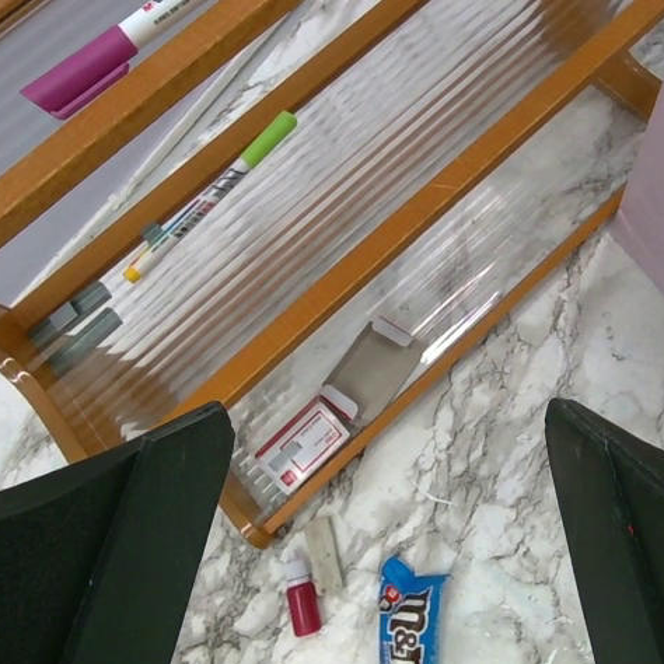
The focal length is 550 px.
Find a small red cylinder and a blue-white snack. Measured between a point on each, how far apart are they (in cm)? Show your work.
Small red cylinder: pixel (301, 591), depth ≈ 39.7 cm
Blue-white snack: pixel (411, 598), depth ≈ 37.8 cm
Gap in the image plane ≈ 8.0 cm
Depth gap = 39.7 - 37.8 = 1.9 cm
Total distance = √(gap in the image plane² + depth gap²) = √(8.0² + 1.9²) = 8.2 cm
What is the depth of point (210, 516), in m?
0.13
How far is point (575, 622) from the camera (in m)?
0.38
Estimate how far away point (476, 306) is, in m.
0.46
